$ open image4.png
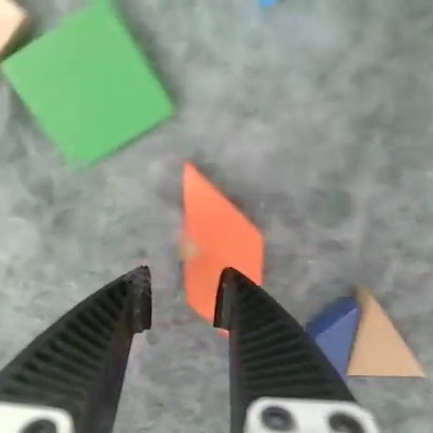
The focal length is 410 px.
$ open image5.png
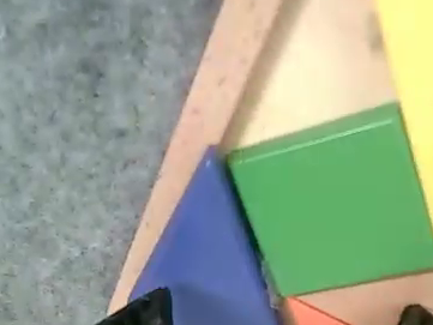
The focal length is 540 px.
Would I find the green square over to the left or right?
right
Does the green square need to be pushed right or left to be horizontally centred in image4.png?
right
